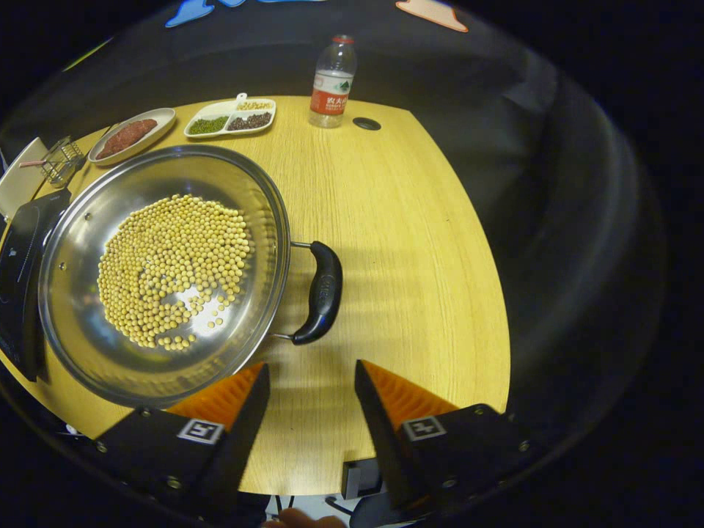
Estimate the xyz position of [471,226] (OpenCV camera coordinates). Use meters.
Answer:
(0.180, -0.061, 0.313)

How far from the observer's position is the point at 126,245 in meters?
0.170

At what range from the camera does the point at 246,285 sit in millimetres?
191

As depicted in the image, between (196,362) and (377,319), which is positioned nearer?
(196,362)

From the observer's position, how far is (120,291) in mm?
150

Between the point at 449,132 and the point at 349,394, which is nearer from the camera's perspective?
the point at 349,394

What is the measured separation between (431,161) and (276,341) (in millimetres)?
394

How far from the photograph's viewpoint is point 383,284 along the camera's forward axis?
0.236 meters

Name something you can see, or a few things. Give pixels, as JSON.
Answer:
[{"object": "induction cooktop", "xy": [13, 279]}, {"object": "steel pot", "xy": [79, 308]}]

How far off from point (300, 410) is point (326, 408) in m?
0.023

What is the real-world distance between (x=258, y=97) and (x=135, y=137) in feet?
0.946

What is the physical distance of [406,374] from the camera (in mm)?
200

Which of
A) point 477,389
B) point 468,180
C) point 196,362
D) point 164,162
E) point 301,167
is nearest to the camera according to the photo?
point 196,362

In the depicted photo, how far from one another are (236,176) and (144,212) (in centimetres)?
13.5

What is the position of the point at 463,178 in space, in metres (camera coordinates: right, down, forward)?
(0.338, -0.277, 0.590)

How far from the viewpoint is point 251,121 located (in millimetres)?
304

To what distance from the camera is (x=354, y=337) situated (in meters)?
0.204

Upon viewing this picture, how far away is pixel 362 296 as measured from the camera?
224 millimetres
